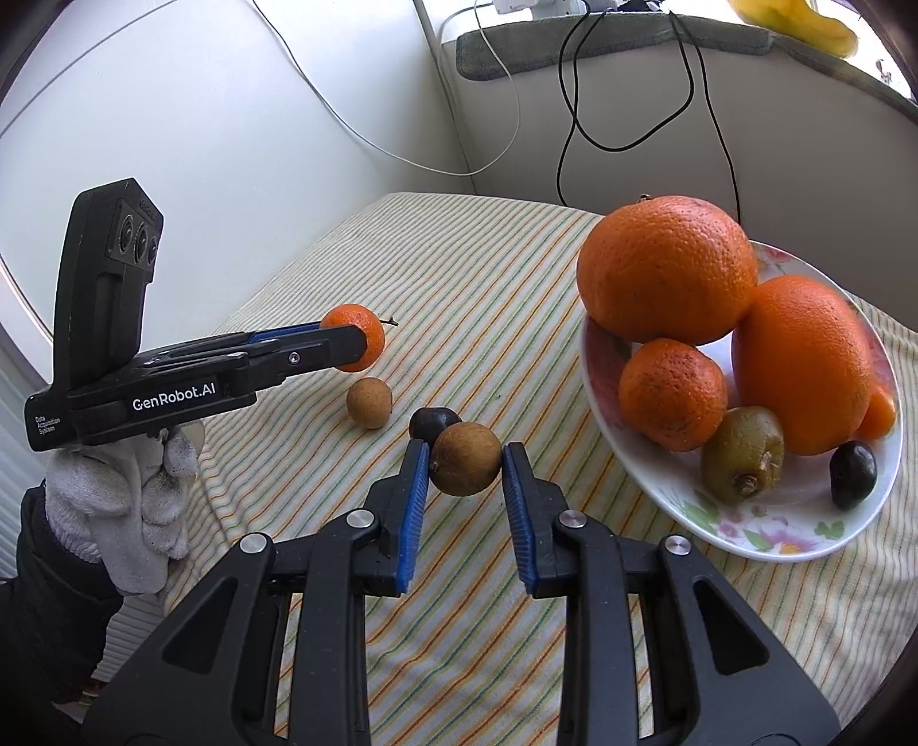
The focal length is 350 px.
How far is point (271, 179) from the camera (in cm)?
32.1
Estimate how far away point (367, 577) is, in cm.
6.4
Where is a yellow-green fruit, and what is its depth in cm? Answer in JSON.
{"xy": [744, 457], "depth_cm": 8.0}
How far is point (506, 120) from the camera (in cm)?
41.4
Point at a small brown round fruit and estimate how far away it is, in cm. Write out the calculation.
Position in the image: (466, 449)
Edges: (459, 496), (472, 422)
Apparent size = √((472 - 459)² + (496 - 422)²) = 75 px
Real size ≈ 2.6 cm
Depth = focal length × real size / apparent size = 350 × 2.6 / 75 = 12.1 cm
